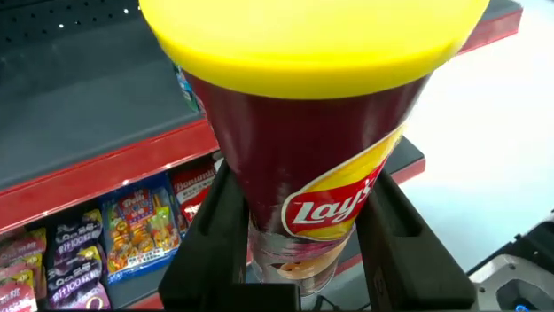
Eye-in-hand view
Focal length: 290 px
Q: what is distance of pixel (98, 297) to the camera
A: 58 cm.
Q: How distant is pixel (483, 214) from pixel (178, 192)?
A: 131 cm.
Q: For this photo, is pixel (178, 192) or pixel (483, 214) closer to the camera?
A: Pixel (178, 192).
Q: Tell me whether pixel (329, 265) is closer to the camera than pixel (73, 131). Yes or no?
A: Yes.
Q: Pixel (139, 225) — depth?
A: 65 cm.
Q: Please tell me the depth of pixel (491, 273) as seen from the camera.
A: 41 cm.
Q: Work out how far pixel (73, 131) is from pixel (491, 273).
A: 57 cm.
